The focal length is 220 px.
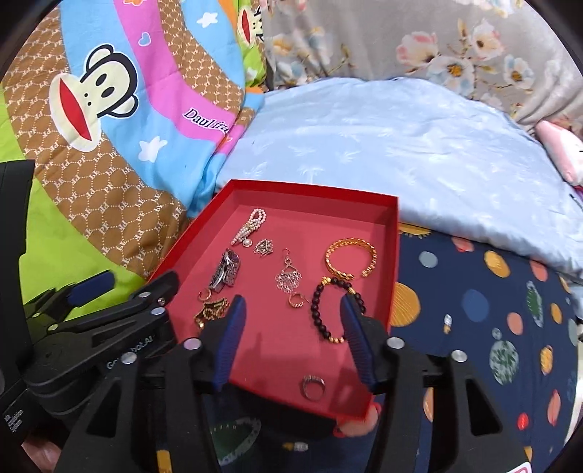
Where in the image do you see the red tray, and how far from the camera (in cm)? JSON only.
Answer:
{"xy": [395, 254], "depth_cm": 20.1}

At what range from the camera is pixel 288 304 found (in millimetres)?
230

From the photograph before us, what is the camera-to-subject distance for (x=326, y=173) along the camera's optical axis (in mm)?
317

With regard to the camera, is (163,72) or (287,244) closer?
(287,244)

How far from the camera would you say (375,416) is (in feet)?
0.46

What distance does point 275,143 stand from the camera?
1.305ft

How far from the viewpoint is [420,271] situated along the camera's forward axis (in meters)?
0.23

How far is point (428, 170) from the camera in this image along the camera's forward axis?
0.30 metres

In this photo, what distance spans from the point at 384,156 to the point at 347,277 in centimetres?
23.0

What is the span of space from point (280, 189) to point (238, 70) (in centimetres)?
46.7

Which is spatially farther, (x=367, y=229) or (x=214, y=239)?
(x=214, y=239)

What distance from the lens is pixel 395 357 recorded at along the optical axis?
65 mm

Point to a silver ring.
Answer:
[313, 385]

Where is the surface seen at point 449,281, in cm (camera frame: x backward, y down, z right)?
(-21.8, 4.3, 18.6)

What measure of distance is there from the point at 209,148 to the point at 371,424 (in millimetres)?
439

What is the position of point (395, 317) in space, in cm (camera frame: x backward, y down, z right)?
(-20.3, 7.3, 10.4)

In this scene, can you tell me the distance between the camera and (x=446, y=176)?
29.2cm

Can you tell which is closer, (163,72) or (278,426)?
(278,426)

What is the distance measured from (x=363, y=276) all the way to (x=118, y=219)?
34.0 centimetres
